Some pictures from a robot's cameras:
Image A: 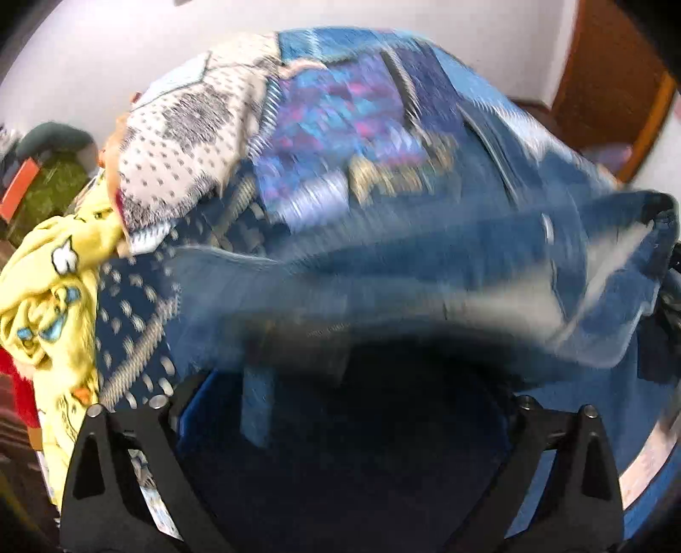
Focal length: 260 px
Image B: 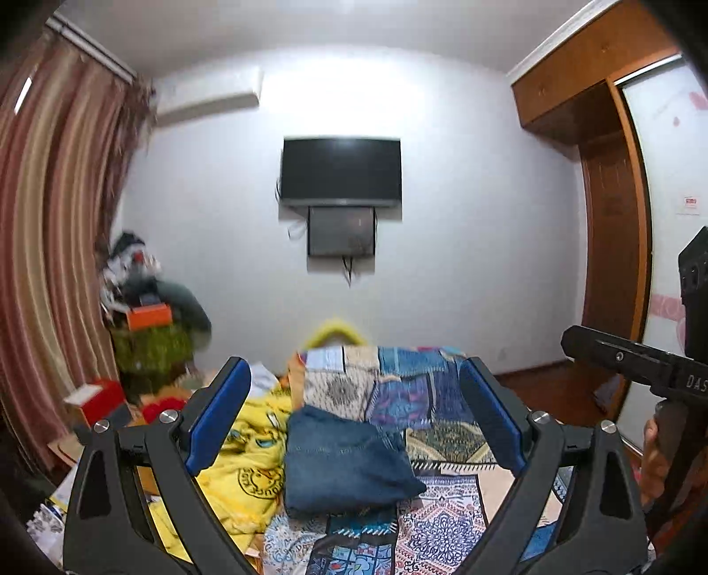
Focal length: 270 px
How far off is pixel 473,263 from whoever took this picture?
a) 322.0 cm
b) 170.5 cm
b
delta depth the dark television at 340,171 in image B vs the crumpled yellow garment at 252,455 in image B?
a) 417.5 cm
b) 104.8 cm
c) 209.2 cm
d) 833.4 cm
b
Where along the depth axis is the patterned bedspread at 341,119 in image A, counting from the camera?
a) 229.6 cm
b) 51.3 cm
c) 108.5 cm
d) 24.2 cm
d
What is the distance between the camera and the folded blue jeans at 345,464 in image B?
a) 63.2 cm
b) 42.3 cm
b
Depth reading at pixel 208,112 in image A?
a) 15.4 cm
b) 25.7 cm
b
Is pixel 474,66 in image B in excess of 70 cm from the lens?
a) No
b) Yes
b
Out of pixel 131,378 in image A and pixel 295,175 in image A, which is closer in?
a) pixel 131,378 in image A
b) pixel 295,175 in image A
a
